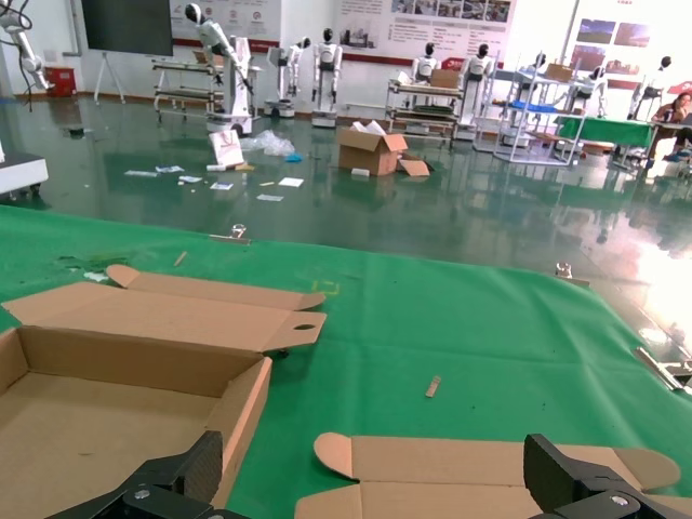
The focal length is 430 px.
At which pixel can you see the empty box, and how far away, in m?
[108, 399], 0.425 m

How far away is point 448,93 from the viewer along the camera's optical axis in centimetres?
480.8

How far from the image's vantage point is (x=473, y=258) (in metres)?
2.610

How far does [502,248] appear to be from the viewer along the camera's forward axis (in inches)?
108.78

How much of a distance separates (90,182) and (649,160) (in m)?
5.490

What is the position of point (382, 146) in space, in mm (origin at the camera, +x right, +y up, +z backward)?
(316, 1086, -3958)

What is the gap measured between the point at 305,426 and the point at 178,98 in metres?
5.558

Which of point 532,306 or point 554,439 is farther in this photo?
point 532,306

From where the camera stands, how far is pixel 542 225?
321.2 cm

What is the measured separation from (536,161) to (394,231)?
8.540 ft

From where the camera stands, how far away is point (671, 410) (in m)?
0.464

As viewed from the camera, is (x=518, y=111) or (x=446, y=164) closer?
(x=446, y=164)

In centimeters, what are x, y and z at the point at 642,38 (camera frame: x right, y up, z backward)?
(327.2, 249.5, -465.6)

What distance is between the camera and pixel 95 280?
652mm

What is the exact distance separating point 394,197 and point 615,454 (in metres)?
3.164

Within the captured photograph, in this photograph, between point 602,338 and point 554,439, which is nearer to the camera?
point 554,439

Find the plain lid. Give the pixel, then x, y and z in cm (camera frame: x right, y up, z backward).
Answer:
[487,477], at (12.5, -19.3, -37.8)

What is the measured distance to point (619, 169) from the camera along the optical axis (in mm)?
4773

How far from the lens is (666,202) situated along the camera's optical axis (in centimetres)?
388.9
